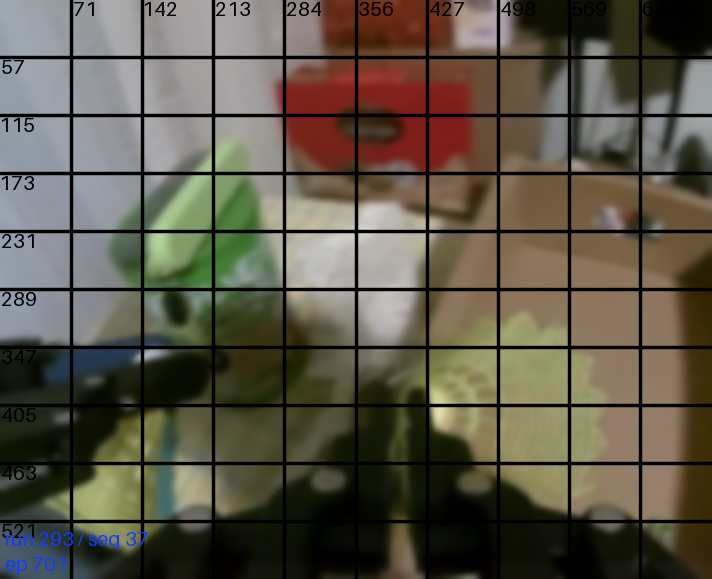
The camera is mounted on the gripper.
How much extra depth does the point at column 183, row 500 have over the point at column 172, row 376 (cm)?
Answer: Around 11.2 cm
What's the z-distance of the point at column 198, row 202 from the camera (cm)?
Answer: Around 21.2 cm
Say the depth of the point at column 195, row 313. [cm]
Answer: Around 23.8 cm
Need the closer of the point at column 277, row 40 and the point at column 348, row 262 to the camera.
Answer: The point at column 348, row 262
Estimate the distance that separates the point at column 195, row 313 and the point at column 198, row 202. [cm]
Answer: Around 6.5 cm
